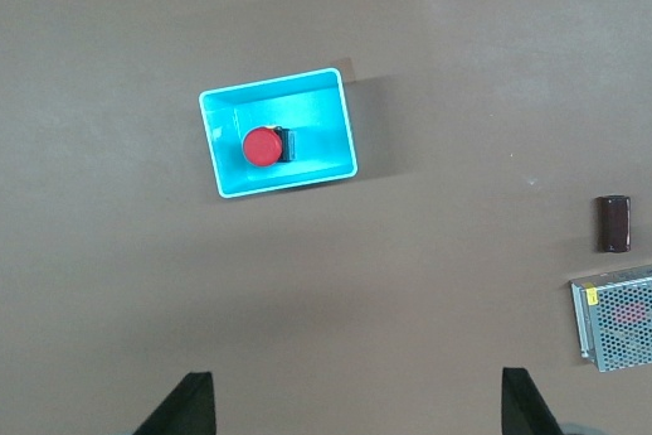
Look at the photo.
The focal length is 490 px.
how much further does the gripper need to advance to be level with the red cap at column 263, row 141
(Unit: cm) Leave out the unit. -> 32.8
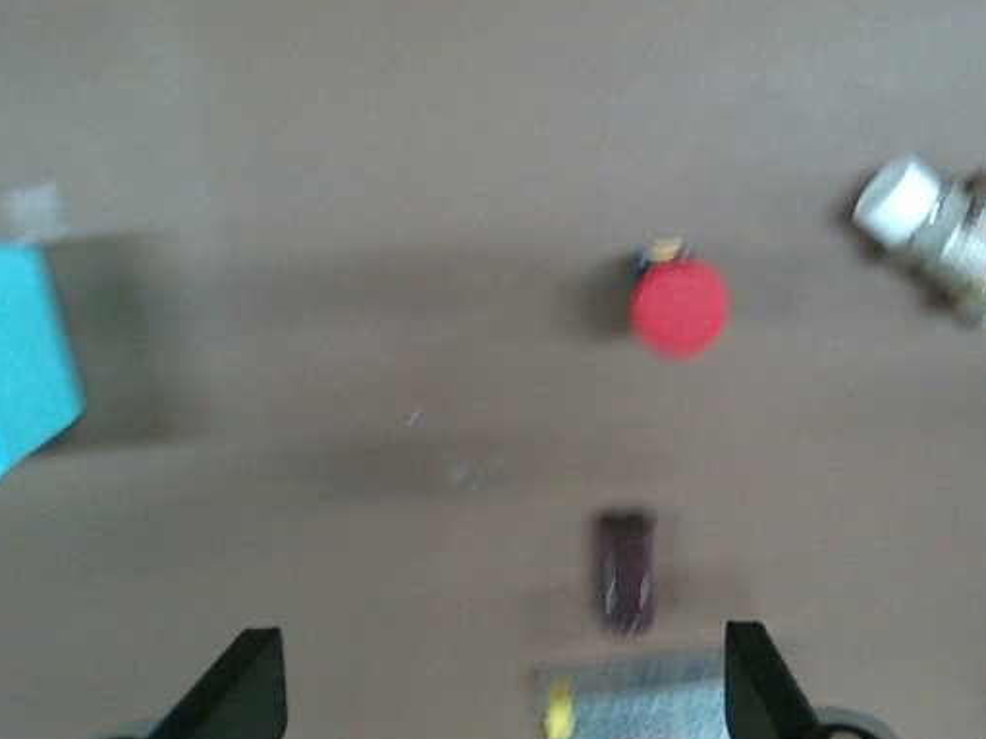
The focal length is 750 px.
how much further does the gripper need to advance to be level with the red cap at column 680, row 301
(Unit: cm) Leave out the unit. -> 15.0
